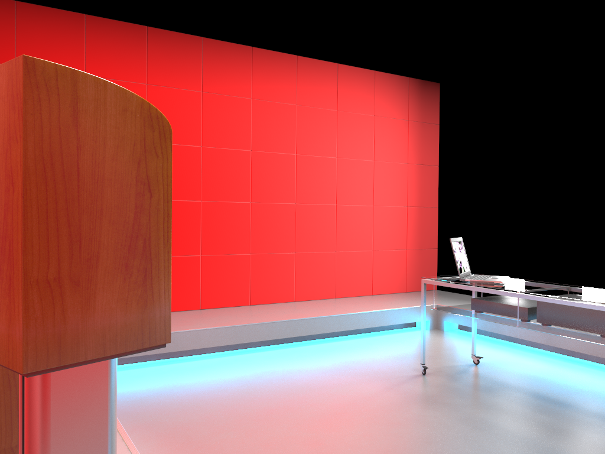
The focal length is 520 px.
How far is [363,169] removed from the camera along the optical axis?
18.9 feet

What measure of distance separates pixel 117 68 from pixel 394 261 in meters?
3.51

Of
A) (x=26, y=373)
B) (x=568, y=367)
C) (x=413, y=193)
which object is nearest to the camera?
(x=26, y=373)

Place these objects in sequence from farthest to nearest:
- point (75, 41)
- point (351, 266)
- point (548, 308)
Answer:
1. point (351, 266)
2. point (75, 41)
3. point (548, 308)

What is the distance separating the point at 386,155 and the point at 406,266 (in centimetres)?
131

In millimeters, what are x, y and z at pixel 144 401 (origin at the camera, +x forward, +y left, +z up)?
(3116, 940, -1038)

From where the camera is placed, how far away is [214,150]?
4.87 metres

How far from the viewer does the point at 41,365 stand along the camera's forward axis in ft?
2.24

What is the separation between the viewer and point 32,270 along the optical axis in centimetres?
67

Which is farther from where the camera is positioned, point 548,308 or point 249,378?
point 249,378

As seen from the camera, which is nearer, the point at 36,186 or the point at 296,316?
the point at 36,186

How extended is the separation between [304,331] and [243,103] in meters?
2.22

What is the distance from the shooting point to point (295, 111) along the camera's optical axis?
5.30 m

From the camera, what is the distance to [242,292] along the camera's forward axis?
5.04 meters

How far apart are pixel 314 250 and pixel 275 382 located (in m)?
2.12

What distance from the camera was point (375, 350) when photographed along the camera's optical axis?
4.40m

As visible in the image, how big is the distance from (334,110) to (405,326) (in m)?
2.35

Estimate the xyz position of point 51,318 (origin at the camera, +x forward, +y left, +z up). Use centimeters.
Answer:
(69, 33, -12)

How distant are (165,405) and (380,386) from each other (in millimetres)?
1365

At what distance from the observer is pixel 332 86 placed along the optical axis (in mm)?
5529

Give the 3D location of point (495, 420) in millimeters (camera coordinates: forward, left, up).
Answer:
(2883, -1065, -1062)

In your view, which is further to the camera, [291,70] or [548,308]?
[291,70]

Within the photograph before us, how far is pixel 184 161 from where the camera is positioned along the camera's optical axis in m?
4.72
